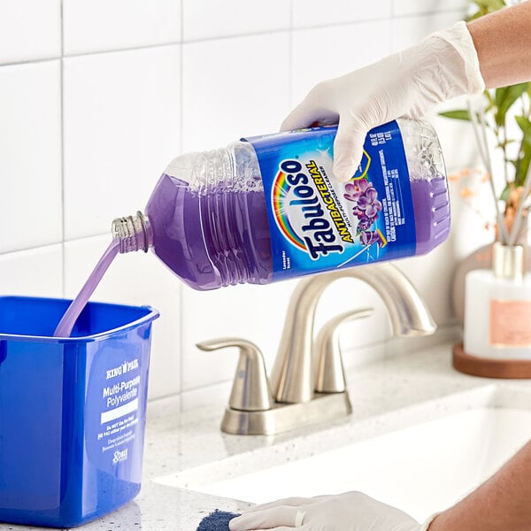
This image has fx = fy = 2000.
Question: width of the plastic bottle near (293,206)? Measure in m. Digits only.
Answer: 0.12

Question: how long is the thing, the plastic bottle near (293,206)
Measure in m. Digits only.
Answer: 0.28

